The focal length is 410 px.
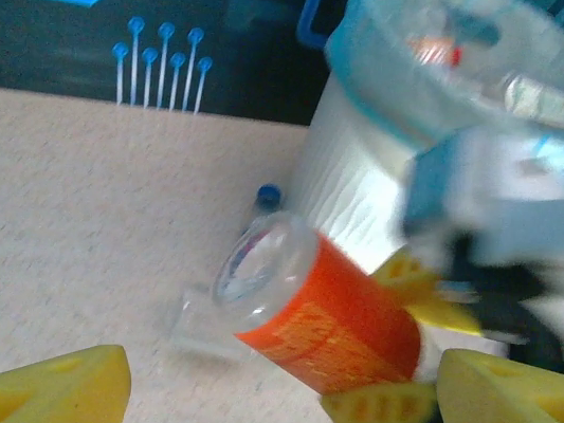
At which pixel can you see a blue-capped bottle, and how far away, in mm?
(264, 200), 520 mm

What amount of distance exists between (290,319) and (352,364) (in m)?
0.036

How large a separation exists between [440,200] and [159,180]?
470 mm

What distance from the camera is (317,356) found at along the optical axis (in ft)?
0.548

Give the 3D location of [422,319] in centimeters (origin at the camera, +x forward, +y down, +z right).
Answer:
(21.5, 5.7, 7.3)

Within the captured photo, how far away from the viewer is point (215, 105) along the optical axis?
2.053 ft

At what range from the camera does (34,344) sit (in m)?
0.374

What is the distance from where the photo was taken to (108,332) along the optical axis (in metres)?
0.401

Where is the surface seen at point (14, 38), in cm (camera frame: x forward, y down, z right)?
(49.6, -21.1, -32.7)

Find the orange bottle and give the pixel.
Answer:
(334, 325)

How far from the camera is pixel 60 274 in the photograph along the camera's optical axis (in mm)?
420

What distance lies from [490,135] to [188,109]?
55.9 cm

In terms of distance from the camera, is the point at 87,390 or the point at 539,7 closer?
the point at 87,390

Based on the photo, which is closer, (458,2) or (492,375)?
(492,375)

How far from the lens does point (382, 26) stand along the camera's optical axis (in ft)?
0.990

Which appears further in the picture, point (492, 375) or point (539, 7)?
point (539, 7)

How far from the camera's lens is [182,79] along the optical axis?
1.908 feet

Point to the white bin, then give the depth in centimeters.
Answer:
[356,192], 38.0 centimeters

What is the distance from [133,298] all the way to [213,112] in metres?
0.324

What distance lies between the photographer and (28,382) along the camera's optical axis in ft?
0.231
